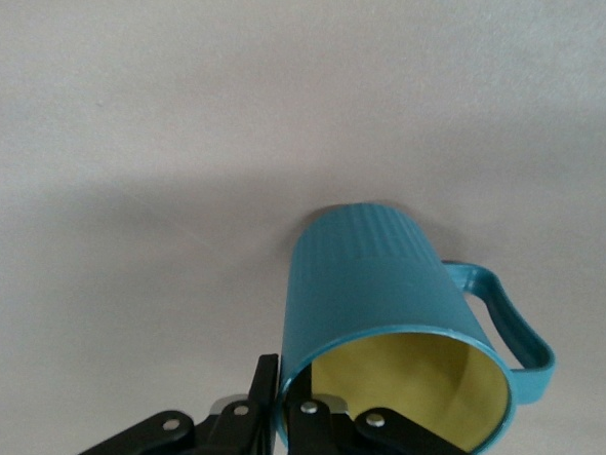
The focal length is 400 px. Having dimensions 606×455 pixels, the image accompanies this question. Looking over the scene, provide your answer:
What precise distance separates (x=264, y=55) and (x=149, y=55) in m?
0.062

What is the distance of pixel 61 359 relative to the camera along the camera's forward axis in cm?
28.5

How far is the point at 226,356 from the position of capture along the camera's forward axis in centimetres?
26.0

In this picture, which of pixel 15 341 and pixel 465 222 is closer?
pixel 465 222

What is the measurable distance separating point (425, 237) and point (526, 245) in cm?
5.9

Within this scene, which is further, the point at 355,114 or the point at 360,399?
the point at 355,114

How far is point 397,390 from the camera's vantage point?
187 mm

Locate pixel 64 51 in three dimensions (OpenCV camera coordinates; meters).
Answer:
(-0.130, -0.096, 0.219)

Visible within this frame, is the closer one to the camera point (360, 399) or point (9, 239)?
point (360, 399)

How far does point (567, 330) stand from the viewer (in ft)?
0.714

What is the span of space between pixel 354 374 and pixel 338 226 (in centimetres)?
7.3

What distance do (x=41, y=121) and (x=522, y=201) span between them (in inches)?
10.68

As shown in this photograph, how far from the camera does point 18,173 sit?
0.243 meters

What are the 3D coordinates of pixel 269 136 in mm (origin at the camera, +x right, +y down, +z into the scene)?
(-18, -49, 214)

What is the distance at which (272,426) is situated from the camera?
13.2cm

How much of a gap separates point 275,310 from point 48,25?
7.96 inches

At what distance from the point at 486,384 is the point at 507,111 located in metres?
0.129

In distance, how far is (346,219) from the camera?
0.202m

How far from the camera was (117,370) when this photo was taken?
0.913ft

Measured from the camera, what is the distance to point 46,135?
0.233 metres

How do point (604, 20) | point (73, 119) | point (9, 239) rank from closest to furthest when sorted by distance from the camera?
point (604, 20) → point (73, 119) → point (9, 239)

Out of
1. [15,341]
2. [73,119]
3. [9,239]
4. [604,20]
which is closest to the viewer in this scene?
[604,20]

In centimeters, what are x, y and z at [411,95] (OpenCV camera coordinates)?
(5.5, -6.6, 19.8)
